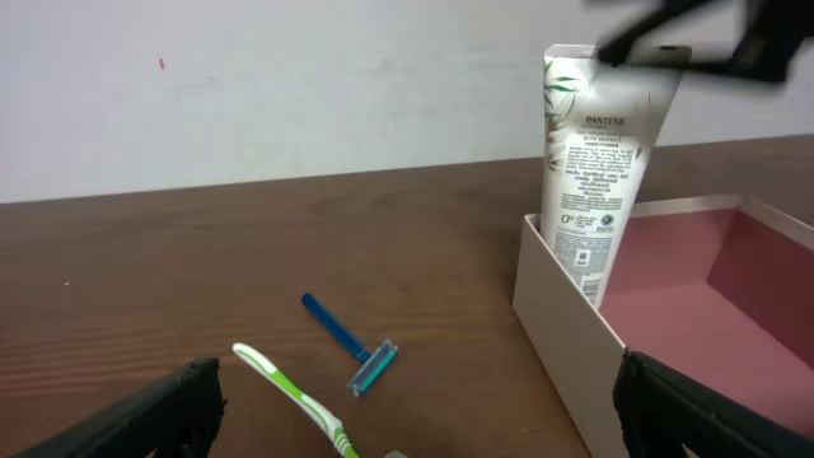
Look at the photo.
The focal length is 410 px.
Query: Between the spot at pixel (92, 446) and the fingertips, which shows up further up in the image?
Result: The fingertips.
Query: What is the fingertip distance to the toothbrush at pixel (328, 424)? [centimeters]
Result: About 19.2 centimeters.
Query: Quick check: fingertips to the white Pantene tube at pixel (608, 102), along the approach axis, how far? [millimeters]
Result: About 160 millimeters.
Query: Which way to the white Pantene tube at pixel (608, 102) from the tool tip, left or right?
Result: Right.
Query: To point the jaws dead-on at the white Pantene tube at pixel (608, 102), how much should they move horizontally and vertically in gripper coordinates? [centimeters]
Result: 10.8 centimeters right, 3.6 centimeters up.
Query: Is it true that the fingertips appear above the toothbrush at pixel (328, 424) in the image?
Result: Yes.
